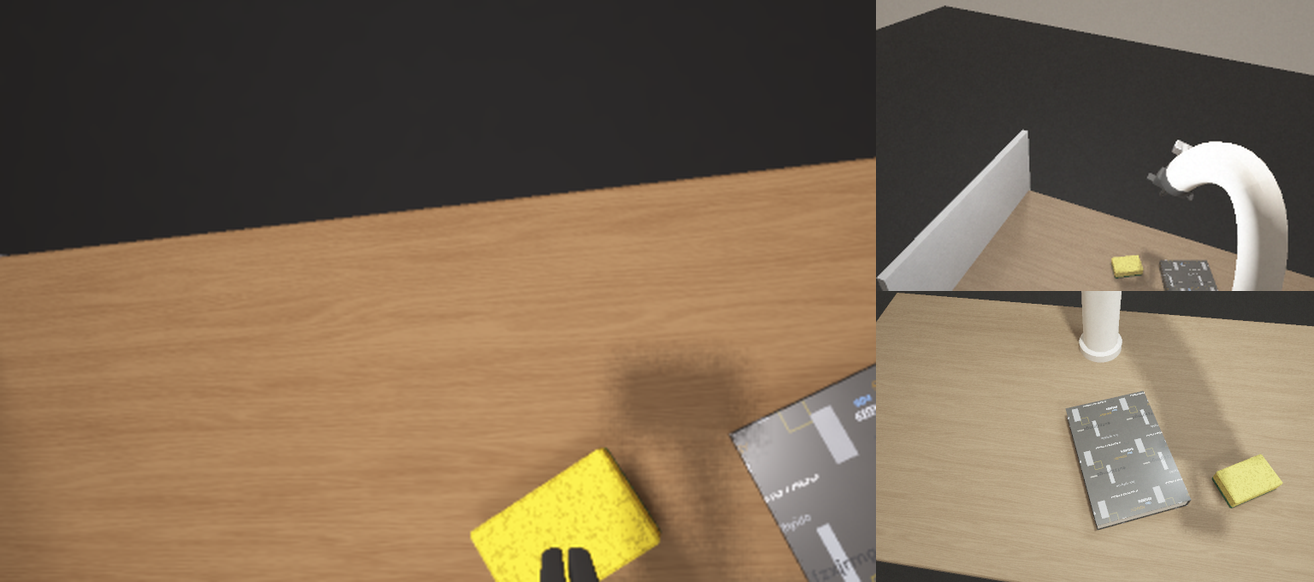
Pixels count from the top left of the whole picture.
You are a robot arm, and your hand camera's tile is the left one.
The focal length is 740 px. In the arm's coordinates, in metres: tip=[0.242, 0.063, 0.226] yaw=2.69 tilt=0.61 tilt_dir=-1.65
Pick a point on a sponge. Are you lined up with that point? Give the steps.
Sponge: at (567, 519)
Going straight down, the gripper lands at: (648, 462)
Offset right in the image ≈ -0.043 m
Offset up in the image ≈ -0.028 m
Image right, in the arm's axes = (cos(yaw), sin(yaw)) = (cos(2.69), sin(2.69)) = (-0.900, 0.436)
Image up, in the arm's axes = (-sin(yaw), cos(yaw)) = (-0.436, -0.900)
Move = offset right × image right + offset up × image up = -0.043 × (-0.900, 0.436) + (-0.028) × (-0.436, -0.900) = (0.051, 0.006) m
Goal = tip + move = (0.242, 0.063) + (0.051, 0.006) = (0.293, 0.069) m
Length of the move = √(0.051² + 0.006²) = 0.051 m
Lined up (within 0.02 m)? 0.051 ≥ 0.02, so no
